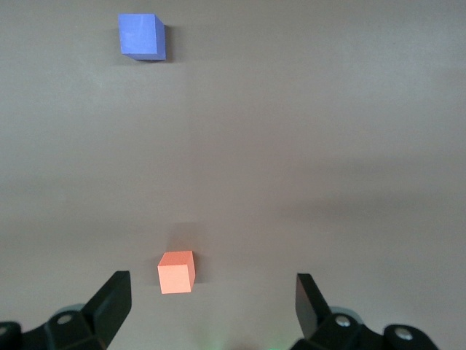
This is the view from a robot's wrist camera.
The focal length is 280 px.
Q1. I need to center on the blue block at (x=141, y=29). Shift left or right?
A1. left

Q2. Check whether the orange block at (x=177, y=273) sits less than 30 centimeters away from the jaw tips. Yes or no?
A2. no

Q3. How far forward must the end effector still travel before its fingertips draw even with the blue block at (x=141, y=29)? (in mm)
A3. 326 millimeters

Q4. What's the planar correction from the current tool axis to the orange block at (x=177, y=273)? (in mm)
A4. 101 millimeters left and 179 millimeters down

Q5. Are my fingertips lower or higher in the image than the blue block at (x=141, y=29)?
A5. lower

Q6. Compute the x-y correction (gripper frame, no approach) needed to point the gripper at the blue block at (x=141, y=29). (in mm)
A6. 138 millimeters left and 263 millimeters up

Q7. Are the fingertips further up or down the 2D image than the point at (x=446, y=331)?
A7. up

